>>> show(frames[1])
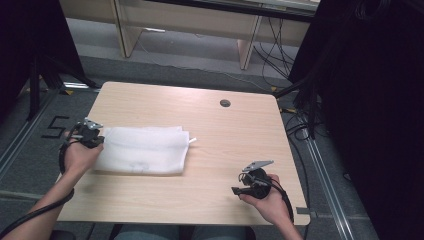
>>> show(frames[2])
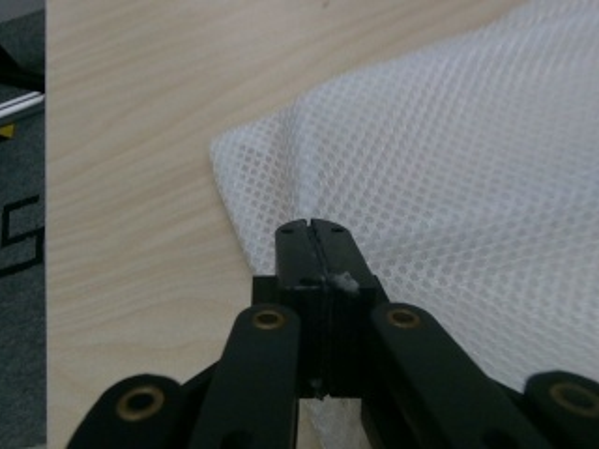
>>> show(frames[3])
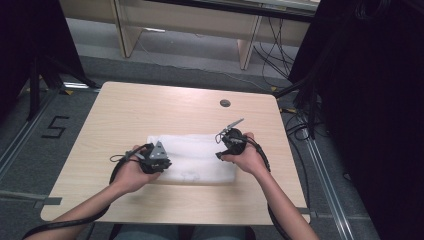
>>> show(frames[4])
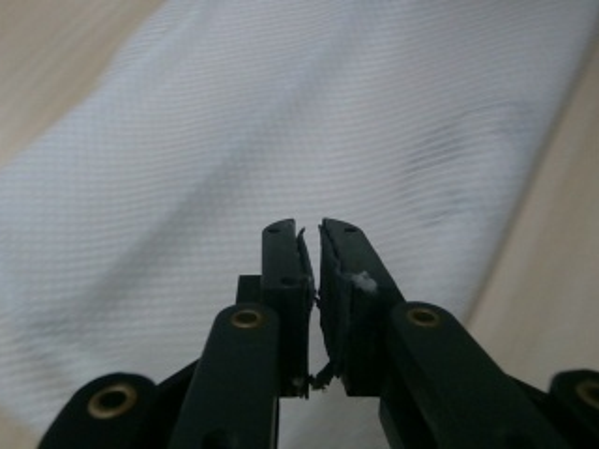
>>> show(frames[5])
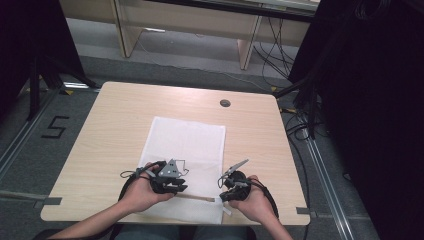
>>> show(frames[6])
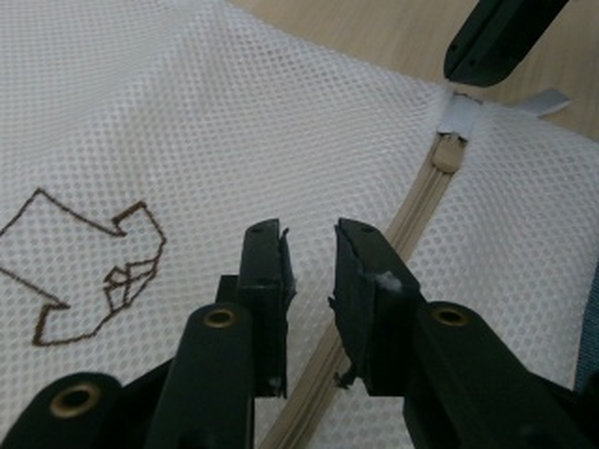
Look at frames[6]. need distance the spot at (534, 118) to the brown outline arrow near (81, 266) About 20.0cm, straight-line.
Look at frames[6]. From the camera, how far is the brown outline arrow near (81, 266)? It's about 14.5cm away.
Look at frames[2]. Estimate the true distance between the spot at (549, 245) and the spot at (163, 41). It's about 20.1cm.
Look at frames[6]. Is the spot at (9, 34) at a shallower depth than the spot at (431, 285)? No.
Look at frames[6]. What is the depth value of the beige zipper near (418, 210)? I'd estimate 16.4cm.
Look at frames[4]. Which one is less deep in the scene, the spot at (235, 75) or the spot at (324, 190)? I'd say the spot at (324, 190).
